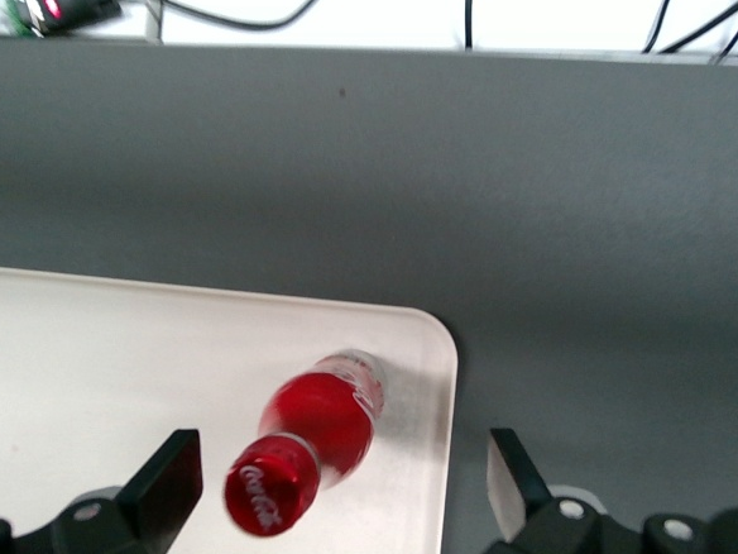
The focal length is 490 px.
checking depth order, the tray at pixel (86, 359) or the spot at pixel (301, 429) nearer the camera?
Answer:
the spot at pixel (301, 429)
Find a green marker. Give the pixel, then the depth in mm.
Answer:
I can't spot any green marker.
